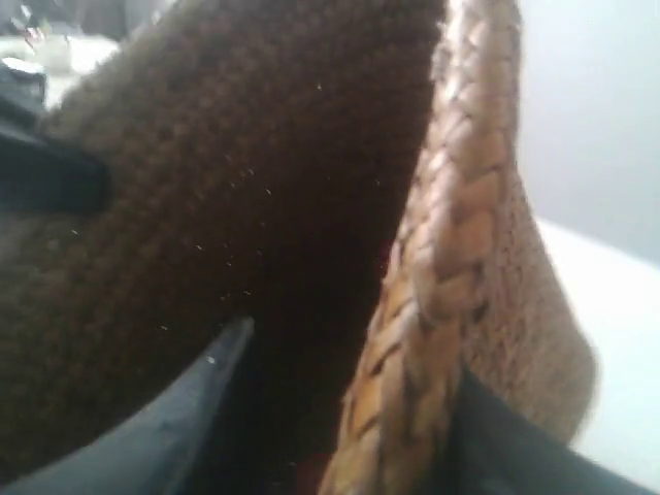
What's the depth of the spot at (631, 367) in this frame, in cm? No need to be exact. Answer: 48 centimeters
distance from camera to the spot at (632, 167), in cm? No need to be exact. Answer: 76 centimeters
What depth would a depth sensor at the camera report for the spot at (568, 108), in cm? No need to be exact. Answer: 81 centimeters
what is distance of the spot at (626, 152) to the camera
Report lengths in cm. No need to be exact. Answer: 76 centimeters
